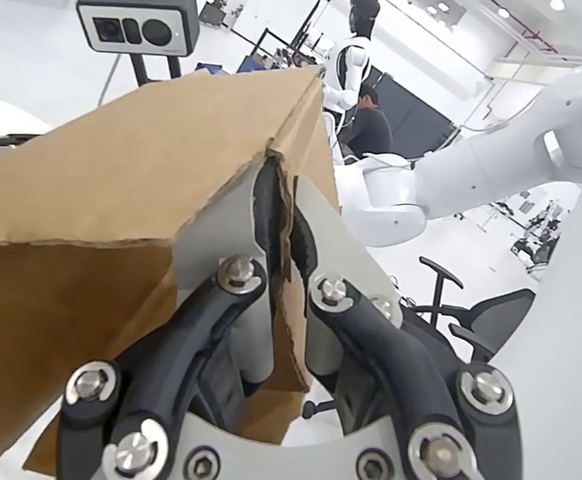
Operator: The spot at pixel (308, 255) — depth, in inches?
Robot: Maybe 4.0 in.
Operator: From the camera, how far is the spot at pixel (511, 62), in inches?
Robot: About 254.8 in from the camera.
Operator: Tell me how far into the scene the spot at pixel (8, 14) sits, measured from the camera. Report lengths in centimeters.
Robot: Its depth is about 296.3 cm.
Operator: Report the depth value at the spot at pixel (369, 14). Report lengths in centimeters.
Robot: Estimated at 233.7 cm.
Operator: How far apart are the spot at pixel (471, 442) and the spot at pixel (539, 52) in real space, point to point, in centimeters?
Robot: Around 818.6 cm, point to point.
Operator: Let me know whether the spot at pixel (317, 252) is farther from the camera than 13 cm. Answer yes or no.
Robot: no
